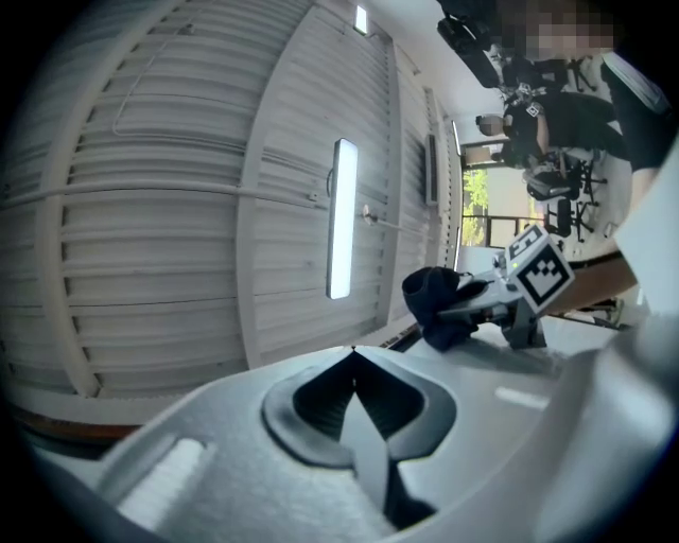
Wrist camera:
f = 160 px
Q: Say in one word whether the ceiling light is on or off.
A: On
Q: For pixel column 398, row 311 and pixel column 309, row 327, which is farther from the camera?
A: pixel column 398, row 311
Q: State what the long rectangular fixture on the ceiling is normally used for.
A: Lighting the room
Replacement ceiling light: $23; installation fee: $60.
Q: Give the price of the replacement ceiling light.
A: $23
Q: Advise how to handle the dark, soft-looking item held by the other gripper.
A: Grip it gently but firmly so that it doesn't slip or snag.
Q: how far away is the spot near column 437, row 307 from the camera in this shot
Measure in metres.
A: 0.20
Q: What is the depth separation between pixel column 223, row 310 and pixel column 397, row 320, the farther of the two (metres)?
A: 1.36
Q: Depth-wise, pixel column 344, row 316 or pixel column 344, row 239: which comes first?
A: pixel column 344, row 239
